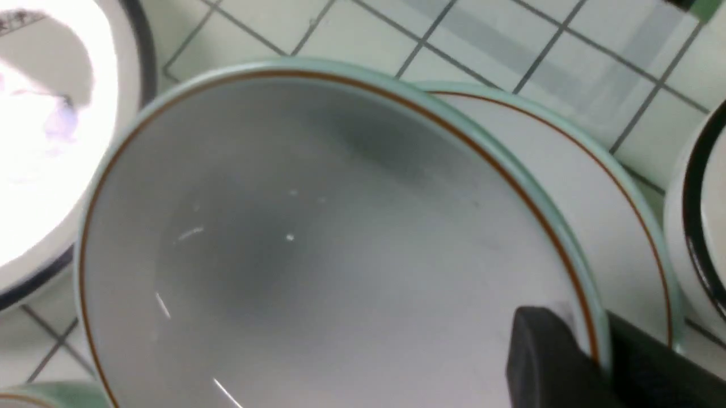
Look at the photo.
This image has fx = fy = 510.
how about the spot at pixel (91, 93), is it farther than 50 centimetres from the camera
No
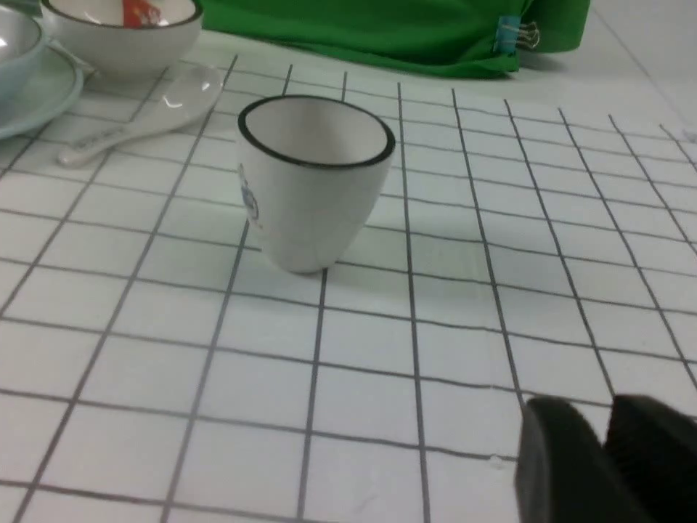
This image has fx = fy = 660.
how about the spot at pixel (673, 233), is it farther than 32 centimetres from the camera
Yes
